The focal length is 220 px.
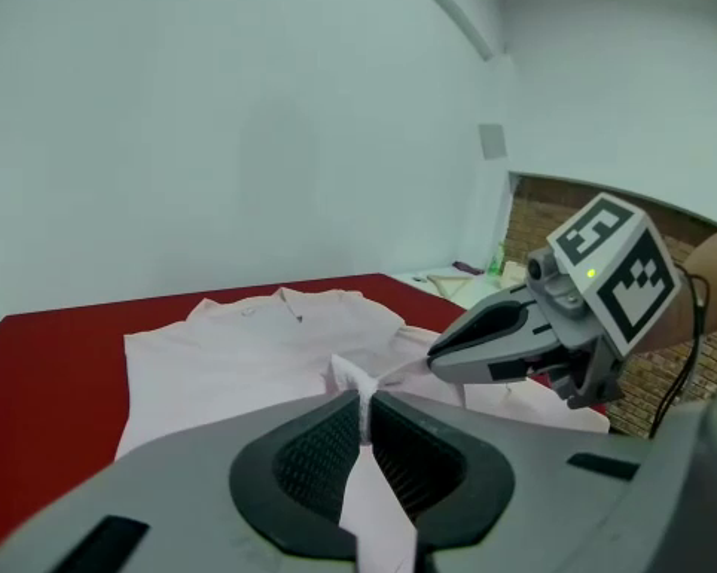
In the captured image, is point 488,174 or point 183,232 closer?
point 183,232

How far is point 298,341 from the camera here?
0.373m

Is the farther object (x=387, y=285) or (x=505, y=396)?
(x=387, y=285)

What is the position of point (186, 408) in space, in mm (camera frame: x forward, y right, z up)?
(200, -193, -138)

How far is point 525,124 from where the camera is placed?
0.966 metres

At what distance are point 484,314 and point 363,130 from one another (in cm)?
71.1

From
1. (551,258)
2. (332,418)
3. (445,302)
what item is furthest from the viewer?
(445,302)

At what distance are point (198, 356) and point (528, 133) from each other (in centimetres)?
173.7

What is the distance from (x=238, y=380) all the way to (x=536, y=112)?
5.854ft

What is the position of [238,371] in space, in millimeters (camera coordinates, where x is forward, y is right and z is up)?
(279, -165, -117)

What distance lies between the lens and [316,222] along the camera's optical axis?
65.7cm

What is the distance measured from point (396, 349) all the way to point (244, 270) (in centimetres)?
44.1

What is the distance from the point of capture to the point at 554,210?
1.071 m

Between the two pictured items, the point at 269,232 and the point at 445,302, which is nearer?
the point at 269,232

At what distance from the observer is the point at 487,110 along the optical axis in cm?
99.1

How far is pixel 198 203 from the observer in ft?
1.442

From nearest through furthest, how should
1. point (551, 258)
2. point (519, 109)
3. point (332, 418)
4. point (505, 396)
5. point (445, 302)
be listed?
point (332, 418) < point (551, 258) < point (505, 396) < point (445, 302) < point (519, 109)

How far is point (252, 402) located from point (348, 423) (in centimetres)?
19.6

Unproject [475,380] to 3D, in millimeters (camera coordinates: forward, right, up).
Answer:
(152, 88, -72)

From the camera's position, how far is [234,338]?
1.153 ft

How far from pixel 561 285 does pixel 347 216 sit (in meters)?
0.659

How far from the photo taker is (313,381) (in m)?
0.279

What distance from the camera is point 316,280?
710mm
